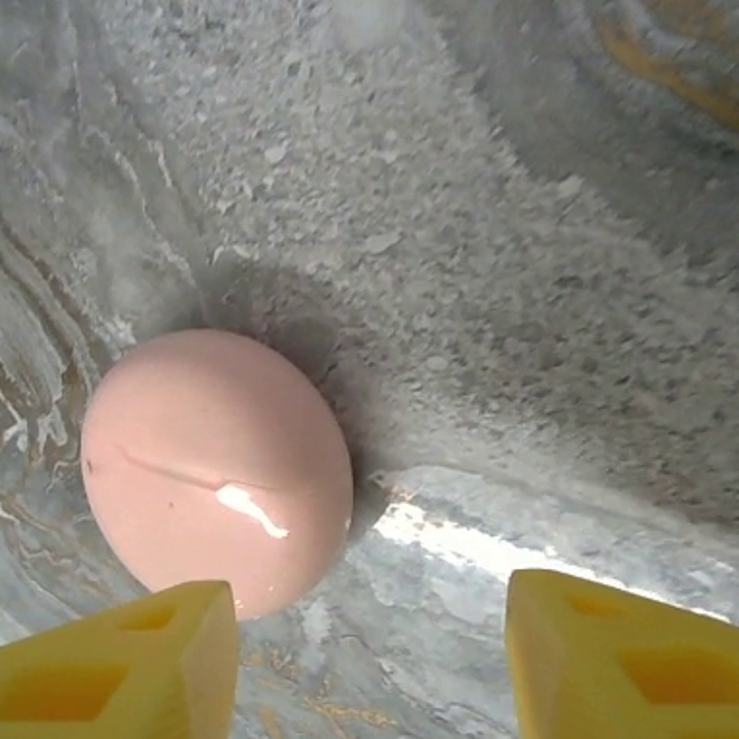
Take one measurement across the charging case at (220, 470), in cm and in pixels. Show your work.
True size ≈ 4.8 cm
Endpoints: (83, 425), (351, 513)
Size in pixels = √((351 - 83)² + (513 - 425)²) = 282 px
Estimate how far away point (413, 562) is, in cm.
12.6
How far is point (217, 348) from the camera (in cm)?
12.1
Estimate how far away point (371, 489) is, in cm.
12.7
